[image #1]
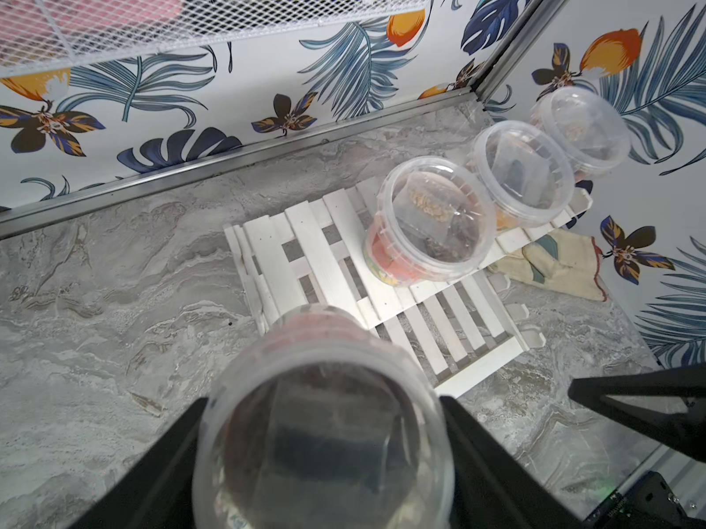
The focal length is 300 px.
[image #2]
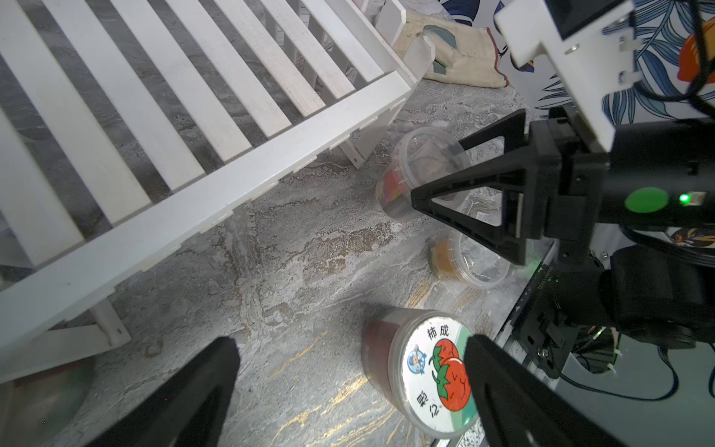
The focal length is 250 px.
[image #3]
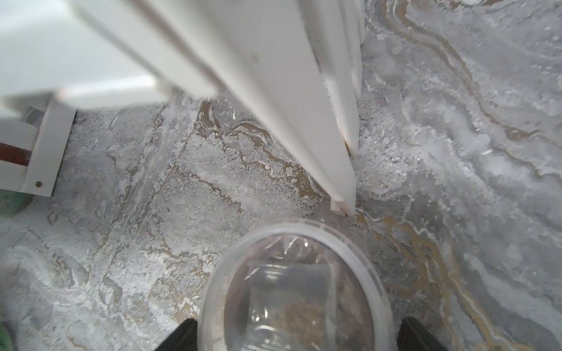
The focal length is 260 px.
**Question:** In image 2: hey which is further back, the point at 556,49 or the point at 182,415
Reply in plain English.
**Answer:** Checking the point at 556,49 against the point at 182,415, the farther from the camera turns out to be the point at 556,49.

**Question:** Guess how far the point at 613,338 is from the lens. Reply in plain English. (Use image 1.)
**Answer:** The distance between the lens and the point at 613,338 is 615 mm.

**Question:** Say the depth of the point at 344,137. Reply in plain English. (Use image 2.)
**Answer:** Relative to the camera, the point at 344,137 sits at a depth of 179 mm.

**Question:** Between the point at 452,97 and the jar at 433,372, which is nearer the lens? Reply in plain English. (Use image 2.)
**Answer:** Between the jar at 433,372 and the point at 452,97, the one closer to the camera is the jar at 433,372.

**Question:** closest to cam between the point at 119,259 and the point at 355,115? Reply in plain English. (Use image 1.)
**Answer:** Between the point at 355,115 and the point at 119,259, the nearer to the camera turns out to be the point at 119,259.

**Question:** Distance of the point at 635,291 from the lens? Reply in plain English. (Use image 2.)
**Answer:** The point at 635,291 has a depth from the camera of 254 mm.

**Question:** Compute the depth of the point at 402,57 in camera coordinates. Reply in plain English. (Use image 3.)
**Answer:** The picture puts the point at 402,57 at a depth of 161 mm.

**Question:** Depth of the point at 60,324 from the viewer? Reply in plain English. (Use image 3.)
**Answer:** The point at 60,324 has a depth from the camera of 217 mm.

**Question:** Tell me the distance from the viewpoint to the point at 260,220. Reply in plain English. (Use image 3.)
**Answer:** The scene depth at the point at 260,220 is 172 mm.

